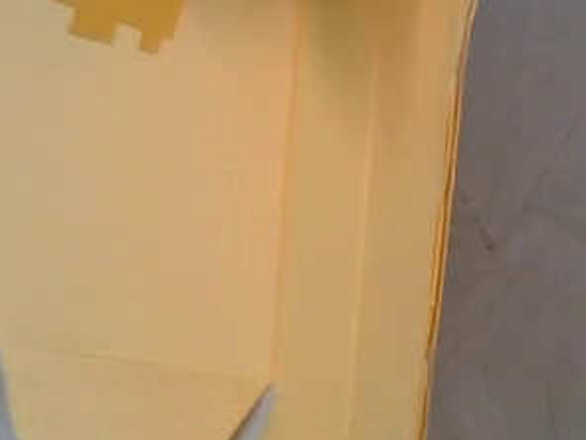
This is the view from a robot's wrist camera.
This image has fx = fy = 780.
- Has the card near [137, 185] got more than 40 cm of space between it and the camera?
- no
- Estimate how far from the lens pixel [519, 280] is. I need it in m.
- About 0.234 m from the camera.
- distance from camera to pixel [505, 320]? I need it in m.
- About 0.234 m.
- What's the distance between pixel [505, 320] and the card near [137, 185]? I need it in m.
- Looks like 0.127 m.
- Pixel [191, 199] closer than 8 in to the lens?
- no
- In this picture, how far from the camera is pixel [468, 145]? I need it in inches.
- About 9.5 in from the camera.
